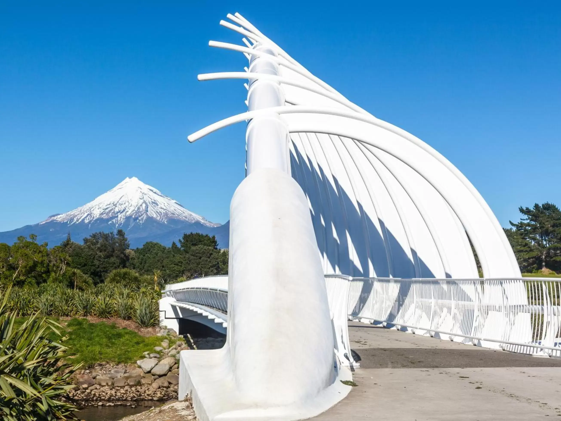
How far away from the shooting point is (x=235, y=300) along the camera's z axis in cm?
630

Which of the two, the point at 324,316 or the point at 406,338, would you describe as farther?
the point at 406,338

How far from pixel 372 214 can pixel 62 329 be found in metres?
13.2

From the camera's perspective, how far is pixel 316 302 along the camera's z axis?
6.26 metres

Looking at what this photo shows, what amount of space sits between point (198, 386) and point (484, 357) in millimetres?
5250

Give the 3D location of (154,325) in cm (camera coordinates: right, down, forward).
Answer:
(-584, 535, 2772)

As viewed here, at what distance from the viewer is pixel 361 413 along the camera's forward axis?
5286 millimetres

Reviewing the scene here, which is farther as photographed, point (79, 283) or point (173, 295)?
point (79, 283)

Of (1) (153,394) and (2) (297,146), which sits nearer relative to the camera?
(1) (153,394)

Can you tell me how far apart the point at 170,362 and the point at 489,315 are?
49.5ft

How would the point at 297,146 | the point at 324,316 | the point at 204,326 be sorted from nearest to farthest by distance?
the point at 324,316
the point at 297,146
the point at 204,326

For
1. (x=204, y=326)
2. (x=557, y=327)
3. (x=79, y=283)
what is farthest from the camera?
(x=79, y=283)

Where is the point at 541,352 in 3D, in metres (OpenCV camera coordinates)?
(4.25, 2.31, 9.84)

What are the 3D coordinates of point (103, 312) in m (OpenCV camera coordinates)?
(-8.21, 4.73, 27.56)

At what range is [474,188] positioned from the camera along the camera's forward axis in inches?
631

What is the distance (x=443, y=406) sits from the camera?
18.2 feet

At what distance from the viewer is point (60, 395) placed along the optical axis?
761 cm

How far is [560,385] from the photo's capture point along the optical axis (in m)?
6.84

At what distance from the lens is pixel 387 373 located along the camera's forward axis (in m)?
7.61

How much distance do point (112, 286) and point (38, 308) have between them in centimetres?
1090

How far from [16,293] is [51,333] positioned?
227 inches

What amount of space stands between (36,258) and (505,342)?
38.4 m

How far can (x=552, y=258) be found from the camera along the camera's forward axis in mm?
59064
